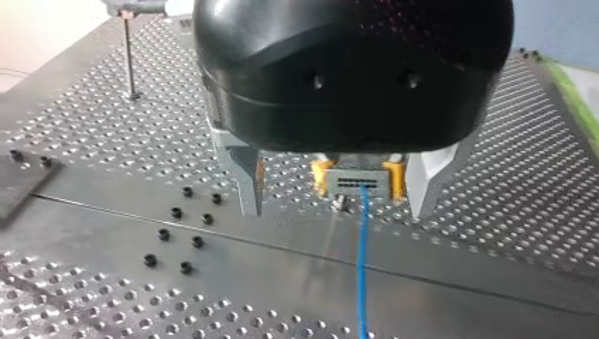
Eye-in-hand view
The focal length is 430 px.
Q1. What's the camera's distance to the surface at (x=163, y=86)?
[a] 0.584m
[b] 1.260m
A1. [a] 0.584m

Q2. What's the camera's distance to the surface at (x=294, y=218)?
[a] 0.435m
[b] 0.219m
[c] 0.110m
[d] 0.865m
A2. [a] 0.435m

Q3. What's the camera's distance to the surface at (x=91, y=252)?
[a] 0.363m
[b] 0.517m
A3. [a] 0.363m

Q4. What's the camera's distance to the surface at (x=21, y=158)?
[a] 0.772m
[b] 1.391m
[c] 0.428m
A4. [c] 0.428m

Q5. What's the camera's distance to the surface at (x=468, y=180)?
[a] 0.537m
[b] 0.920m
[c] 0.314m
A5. [a] 0.537m

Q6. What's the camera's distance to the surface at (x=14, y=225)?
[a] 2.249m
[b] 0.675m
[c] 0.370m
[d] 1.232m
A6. [c] 0.370m

